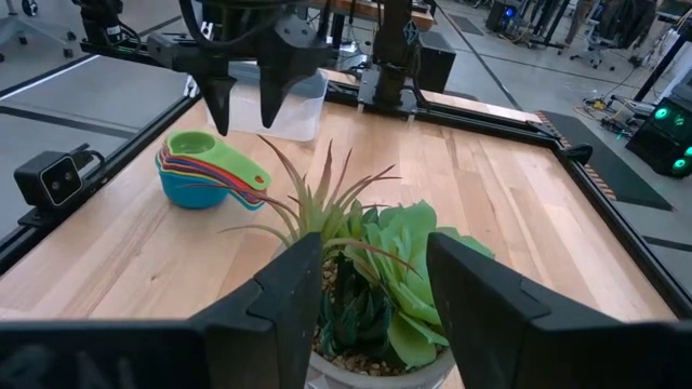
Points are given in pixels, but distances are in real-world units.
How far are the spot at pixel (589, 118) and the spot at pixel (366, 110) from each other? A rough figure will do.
~150 inches
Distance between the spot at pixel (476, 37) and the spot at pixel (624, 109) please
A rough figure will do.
Close to 100 inches.
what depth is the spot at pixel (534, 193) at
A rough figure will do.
It's 23 inches away.
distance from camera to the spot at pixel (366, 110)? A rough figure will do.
Its depth is about 29 inches.
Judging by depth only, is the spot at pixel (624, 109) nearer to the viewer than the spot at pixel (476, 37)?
Yep.
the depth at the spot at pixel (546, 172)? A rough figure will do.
I'd say 26 inches.
